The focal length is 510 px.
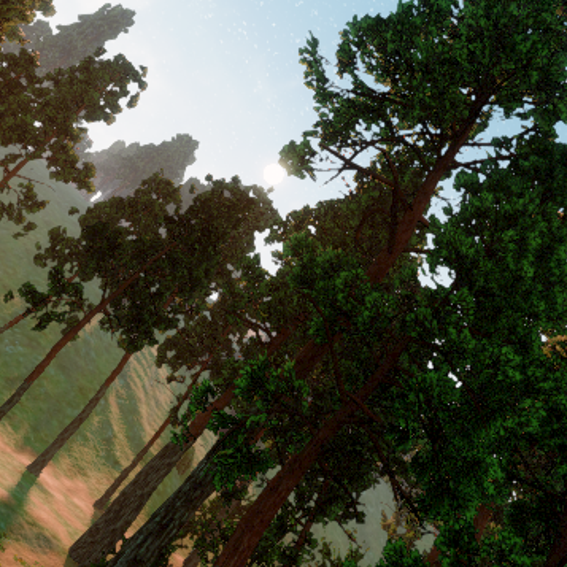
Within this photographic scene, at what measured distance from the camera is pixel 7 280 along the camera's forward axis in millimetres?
71196

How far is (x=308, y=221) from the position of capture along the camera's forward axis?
43143 mm

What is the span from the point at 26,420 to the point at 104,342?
83.6 feet

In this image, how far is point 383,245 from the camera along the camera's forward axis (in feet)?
120

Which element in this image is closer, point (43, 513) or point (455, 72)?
point (455, 72)

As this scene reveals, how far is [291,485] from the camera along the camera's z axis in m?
16.9

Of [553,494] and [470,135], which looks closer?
[553,494]

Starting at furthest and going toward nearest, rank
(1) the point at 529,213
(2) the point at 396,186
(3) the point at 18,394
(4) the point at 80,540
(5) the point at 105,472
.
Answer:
(5) the point at 105,472, (4) the point at 80,540, (3) the point at 18,394, (2) the point at 396,186, (1) the point at 529,213

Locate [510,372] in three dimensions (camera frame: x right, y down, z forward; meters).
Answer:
(6.99, 2.63, 15.33)

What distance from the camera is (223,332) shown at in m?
55.1

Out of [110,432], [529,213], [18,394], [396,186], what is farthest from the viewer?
[110,432]

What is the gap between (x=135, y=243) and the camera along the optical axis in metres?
37.2

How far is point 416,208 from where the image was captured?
2775 cm

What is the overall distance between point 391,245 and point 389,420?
41.5ft

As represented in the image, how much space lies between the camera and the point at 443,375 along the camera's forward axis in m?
18.8

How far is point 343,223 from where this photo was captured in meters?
39.5

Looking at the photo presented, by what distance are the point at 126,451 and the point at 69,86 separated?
39472 millimetres

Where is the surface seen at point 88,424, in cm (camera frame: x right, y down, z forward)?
(-1986, 1401, 6036)

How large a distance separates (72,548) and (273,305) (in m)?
19.0

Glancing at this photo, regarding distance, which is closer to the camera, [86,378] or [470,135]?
[470,135]

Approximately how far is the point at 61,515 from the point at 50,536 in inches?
228

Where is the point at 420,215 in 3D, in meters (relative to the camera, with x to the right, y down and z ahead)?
(7.84, -3.97, 27.86)

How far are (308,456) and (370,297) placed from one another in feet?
18.1
